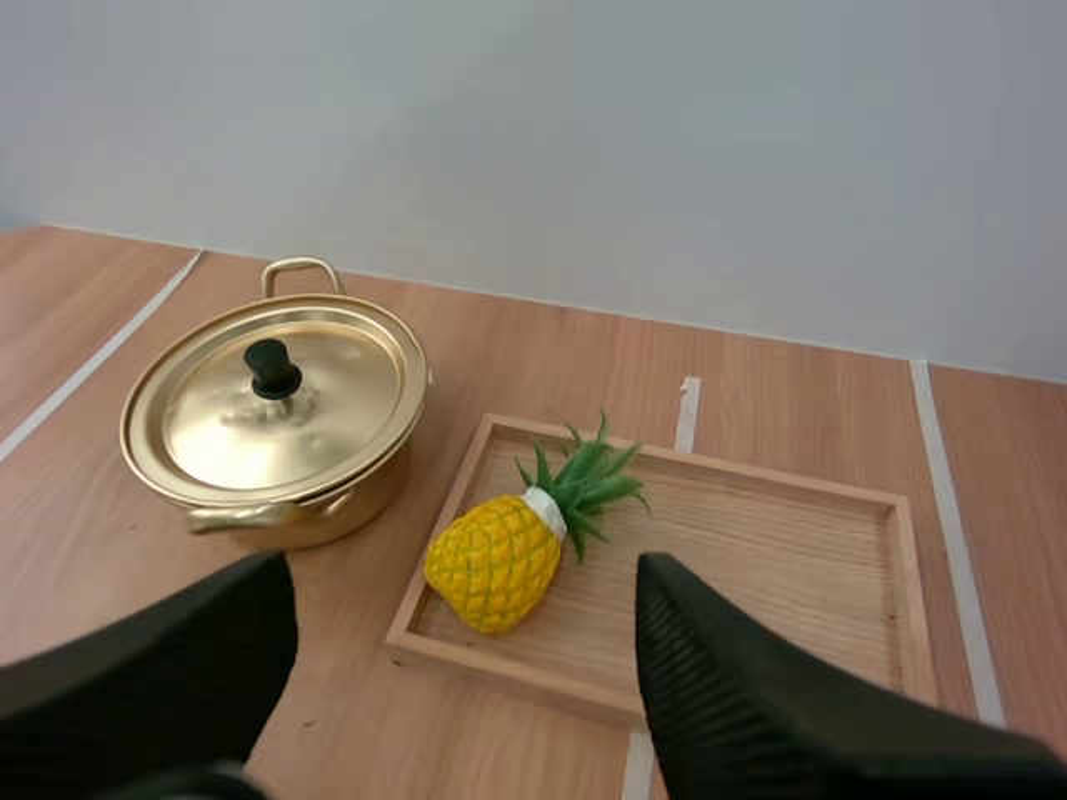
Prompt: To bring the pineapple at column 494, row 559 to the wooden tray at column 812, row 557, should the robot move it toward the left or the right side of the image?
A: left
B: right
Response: B: right

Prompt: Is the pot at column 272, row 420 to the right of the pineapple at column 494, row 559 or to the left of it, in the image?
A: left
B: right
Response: A: left

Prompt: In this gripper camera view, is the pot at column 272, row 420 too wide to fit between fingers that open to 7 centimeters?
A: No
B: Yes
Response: B: Yes

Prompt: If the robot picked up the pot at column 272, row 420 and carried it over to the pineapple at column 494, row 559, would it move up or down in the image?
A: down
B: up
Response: A: down

